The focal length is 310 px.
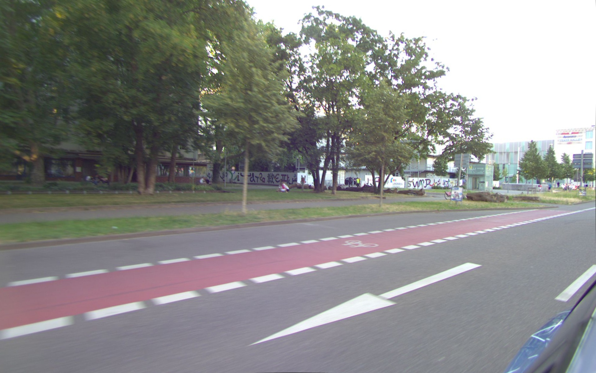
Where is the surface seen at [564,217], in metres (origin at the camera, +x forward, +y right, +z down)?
(14.22, 12.48, 1.54)

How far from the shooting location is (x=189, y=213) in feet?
40.7

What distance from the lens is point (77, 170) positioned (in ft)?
137

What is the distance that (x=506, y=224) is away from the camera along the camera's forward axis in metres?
11.7

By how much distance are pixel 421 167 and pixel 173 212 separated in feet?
183

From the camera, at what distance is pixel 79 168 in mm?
41944

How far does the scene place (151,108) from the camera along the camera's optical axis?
13199 mm

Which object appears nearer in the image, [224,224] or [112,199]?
[224,224]

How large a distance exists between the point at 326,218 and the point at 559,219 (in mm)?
10317

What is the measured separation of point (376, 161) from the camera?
18932mm

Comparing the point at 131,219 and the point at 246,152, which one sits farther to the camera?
the point at 246,152

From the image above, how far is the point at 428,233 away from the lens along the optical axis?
926cm

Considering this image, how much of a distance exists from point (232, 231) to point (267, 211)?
14.3ft

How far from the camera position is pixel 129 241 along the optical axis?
772 cm

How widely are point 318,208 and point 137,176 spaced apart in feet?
32.3

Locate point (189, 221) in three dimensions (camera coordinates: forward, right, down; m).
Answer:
(10.30, -3.51, 1.25)

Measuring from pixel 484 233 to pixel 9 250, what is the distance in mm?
12189

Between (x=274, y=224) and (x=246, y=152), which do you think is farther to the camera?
(x=246, y=152)

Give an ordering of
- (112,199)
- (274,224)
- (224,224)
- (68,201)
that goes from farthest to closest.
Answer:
1. (112,199)
2. (68,201)
3. (274,224)
4. (224,224)

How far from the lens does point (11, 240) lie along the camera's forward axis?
23.3ft

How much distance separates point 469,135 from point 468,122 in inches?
45.9

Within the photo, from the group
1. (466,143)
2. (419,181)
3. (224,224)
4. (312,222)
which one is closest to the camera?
(224,224)

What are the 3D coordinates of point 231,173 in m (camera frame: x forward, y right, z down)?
(56.07, -11.38, -1.65)
